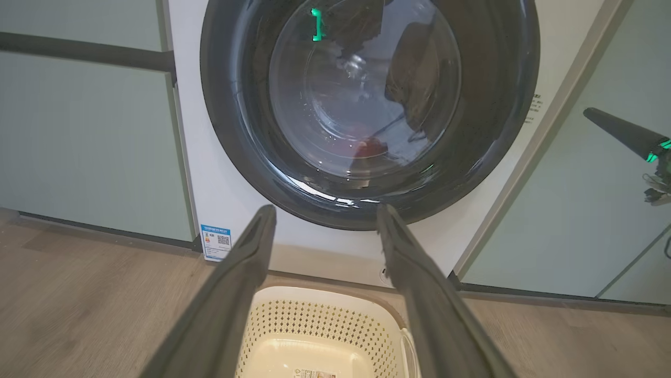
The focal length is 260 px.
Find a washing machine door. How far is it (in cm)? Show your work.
Position in the image: (230, 104)
Edge pixels: (208, 115), (525, 115)
Span in the image = 525 − 208 = 317 px
True span ≈ 48.5 cm
Distance from the camera = focal length × true span / span in the image = 260 × 48.5 / 317 = 39.8 cm
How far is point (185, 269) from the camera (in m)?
0.655
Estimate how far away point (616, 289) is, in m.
0.644
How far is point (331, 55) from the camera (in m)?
0.399
